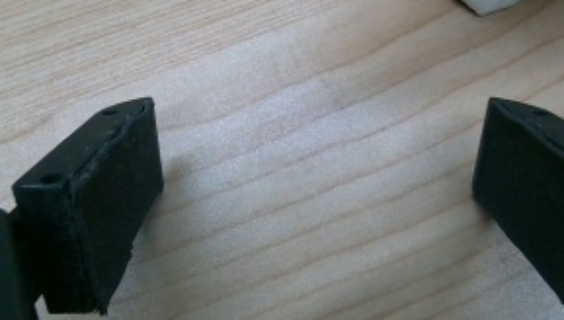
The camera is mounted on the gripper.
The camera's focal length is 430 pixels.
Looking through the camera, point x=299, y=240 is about 10 cm away.
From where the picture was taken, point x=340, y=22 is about 12 cm away.
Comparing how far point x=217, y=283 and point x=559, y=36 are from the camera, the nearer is point x=217, y=283.
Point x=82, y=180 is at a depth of 6 cm.
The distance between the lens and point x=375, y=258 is 10 cm.
